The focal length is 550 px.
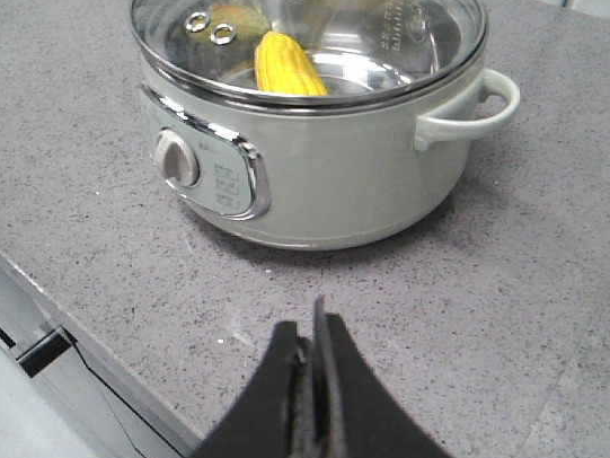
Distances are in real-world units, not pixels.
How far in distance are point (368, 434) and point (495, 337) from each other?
31.0 cm

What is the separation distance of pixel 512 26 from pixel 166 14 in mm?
423

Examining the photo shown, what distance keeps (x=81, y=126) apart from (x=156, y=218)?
5.98 inches

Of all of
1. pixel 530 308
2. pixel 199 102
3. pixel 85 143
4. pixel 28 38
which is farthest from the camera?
pixel 28 38

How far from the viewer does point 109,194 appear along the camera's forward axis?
456mm

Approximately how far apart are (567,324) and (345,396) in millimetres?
328

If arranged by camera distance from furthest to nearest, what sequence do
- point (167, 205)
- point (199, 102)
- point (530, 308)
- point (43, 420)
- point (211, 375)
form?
1. point (43, 420)
2. point (167, 205)
3. point (530, 308)
4. point (211, 375)
5. point (199, 102)

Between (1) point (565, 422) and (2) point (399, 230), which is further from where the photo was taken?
(2) point (399, 230)

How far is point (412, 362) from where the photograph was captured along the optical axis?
0.348 metres

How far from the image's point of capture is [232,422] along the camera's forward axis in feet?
0.255

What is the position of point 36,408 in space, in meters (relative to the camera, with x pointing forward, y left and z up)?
(1.126, 0.535, -0.358)

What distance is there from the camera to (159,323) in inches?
14.57

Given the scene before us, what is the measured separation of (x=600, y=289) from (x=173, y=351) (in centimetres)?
28.8

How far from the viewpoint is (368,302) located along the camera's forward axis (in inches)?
14.91

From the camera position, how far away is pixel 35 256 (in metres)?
0.412

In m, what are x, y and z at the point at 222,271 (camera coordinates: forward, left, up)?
(0.399, 0.059, -0.030)

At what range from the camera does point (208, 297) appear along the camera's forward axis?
1.259ft

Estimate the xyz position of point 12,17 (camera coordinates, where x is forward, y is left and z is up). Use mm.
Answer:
(673, 357, 258)

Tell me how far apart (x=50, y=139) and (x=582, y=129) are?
1.586 ft

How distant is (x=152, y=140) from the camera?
1.245 ft

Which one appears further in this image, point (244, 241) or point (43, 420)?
point (43, 420)

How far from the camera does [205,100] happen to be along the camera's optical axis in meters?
0.317

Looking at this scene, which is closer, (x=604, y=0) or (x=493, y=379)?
(x=493, y=379)
